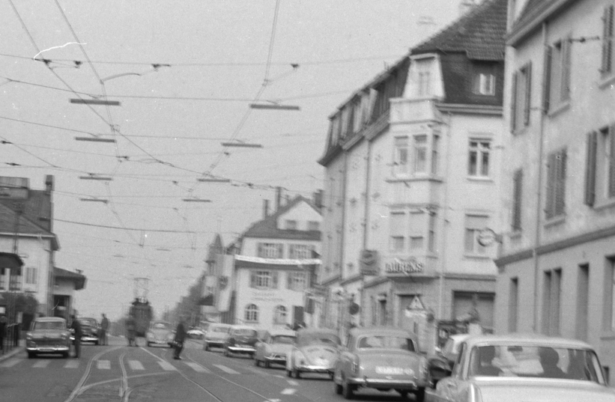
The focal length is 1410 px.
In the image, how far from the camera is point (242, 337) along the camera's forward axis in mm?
71426

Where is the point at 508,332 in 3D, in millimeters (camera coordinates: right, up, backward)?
(6132, -4025, -43709)

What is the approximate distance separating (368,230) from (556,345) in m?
54.8

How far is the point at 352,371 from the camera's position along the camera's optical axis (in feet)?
98.5

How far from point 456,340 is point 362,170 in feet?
188

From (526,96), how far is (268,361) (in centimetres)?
1515

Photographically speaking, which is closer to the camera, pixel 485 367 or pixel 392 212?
pixel 485 367

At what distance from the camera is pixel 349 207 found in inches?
3035

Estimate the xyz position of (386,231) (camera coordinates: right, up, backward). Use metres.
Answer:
(3.65, -1.44, -66.24)

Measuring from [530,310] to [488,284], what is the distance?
23174 millimetres

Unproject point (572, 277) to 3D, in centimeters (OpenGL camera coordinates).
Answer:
(691, -201, -3752)

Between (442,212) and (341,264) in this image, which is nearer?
(442,212)

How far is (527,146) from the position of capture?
42.8 meters

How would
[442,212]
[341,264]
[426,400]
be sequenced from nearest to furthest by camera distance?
[426,400] → [442,212] → [341,264]

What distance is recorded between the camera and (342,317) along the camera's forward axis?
255 ft

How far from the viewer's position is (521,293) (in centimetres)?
4265

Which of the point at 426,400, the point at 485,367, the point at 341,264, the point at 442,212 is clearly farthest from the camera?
the point at 341,264

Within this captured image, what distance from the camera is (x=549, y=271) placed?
1577 inches

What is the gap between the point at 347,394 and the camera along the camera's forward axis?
30.6m

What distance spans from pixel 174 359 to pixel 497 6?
24.0m

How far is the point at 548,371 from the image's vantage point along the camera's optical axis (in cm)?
1482

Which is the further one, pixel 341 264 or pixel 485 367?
pixel 341 264

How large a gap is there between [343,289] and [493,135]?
16.4m
